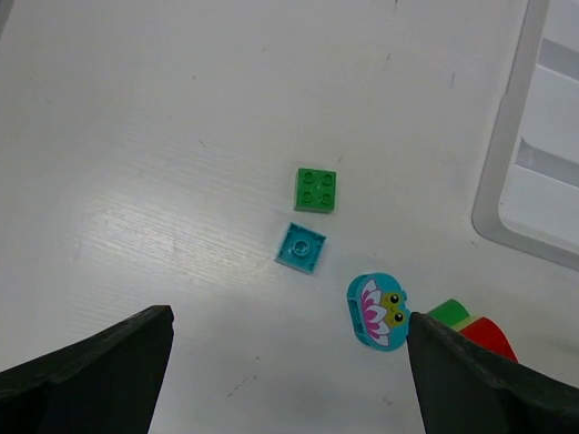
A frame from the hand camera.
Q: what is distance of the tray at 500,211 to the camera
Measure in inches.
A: The range from the camera to the tray at 500,211 is 14.0 inches.
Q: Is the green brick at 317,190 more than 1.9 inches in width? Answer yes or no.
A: No
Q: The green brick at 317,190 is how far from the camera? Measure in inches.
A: The distance between the lens and the green brick at 317,190 is 14.0 inches.
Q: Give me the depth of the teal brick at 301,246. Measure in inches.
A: The z-distance from the camera to the teal brick at 301,246 is 14.0 inches.
